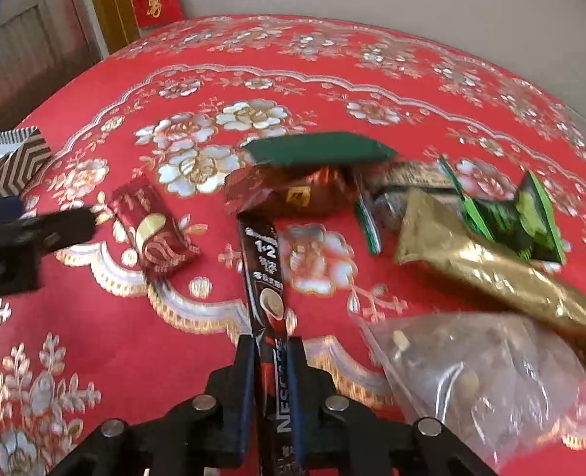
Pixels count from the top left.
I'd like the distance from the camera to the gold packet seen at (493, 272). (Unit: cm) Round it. About 12 centimeters
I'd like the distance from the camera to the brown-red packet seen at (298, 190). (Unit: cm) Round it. About 16 centimeters
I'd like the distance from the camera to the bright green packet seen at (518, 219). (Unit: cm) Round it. About 14 centimeters
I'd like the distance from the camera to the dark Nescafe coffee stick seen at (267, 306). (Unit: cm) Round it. About 13 centimeters
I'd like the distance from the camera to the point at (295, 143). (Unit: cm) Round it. About 17 centimeters
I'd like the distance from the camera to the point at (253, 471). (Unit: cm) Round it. About 10 centimeters
